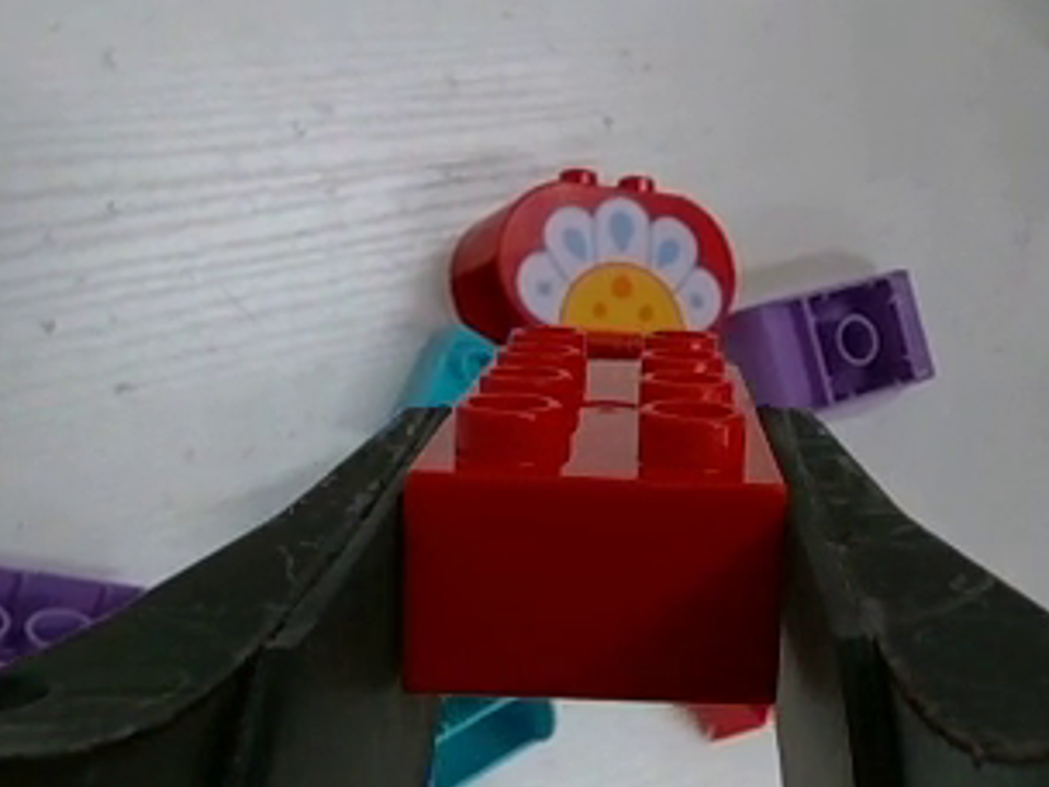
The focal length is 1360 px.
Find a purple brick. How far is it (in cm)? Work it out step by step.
Location: (847, 339)
Edge pixels: (813, 294), (839, 402)
Span in the image = √((839 − 813)² + (402 − 294)²) = 111 px
Real span ≈ 2.9 cm
Depth = focal length × real span / span in the image = 1360 × 2.9 / 111 = 35.5 cm
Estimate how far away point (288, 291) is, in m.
0.312
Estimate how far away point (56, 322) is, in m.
0.287
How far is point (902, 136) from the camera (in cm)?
41.1
